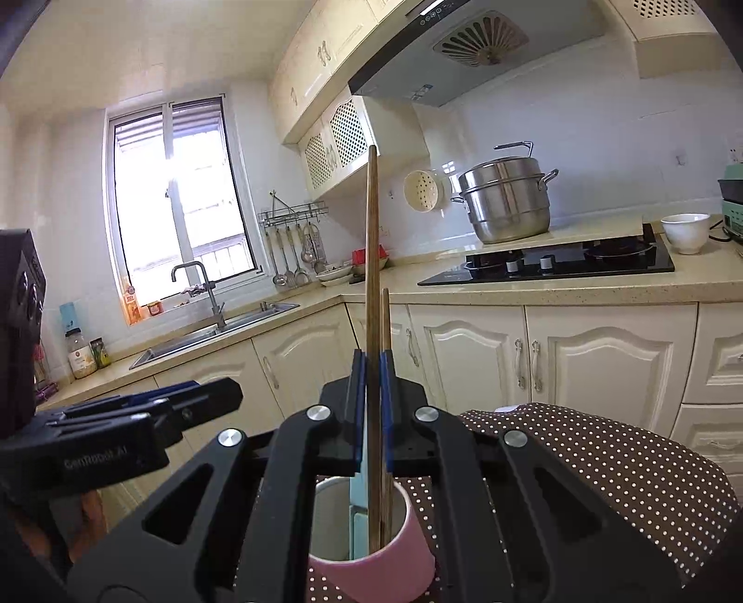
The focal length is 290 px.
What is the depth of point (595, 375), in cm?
45.3
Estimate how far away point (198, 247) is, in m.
1.475
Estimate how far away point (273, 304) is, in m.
1.501
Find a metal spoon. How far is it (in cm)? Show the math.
Location: (300, 275)
Endpoints: (286, 229), (304, 284)
Apparent size = √((304 - 286)² + (284 - 229)²) = 58 px
Physical size ≈ 35.9 cm
Depth = focal length · physical size / apparent size = 290 · 35.9 / 58 = 179.5 cm
